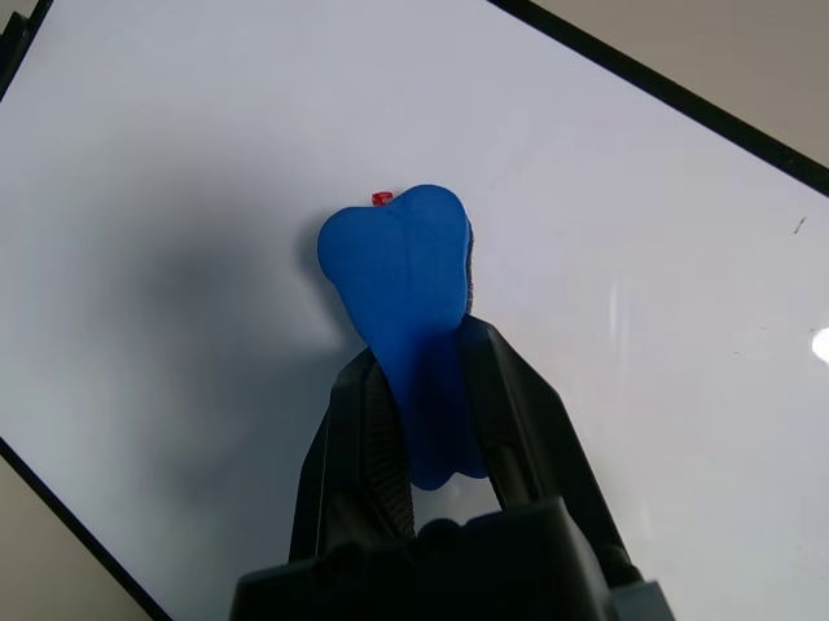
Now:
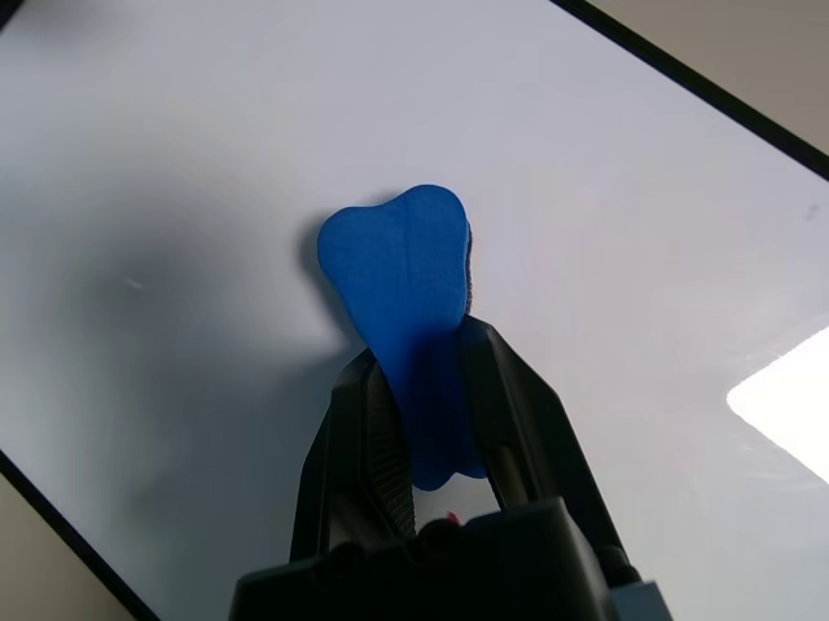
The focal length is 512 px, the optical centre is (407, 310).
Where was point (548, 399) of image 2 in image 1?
on the gripper
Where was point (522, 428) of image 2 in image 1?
on the gripper
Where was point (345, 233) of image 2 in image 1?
moved
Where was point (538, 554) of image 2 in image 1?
on the gripper
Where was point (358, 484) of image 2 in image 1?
on the gripper
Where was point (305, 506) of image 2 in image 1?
on the gripper
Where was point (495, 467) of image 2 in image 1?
on the gripper
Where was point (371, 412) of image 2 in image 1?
on the gripper
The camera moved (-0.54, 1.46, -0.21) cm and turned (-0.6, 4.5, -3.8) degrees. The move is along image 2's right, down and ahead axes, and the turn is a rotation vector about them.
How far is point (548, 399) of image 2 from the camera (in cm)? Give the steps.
Same point in image 1: it moves with the camera, so can't triangulate
Depth by eye ≈ 9.8 cm
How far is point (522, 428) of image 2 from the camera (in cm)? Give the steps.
Same point in image 1: it moves with the camera, so can't triangulate
Depth by eye ≈ 8.8 cm
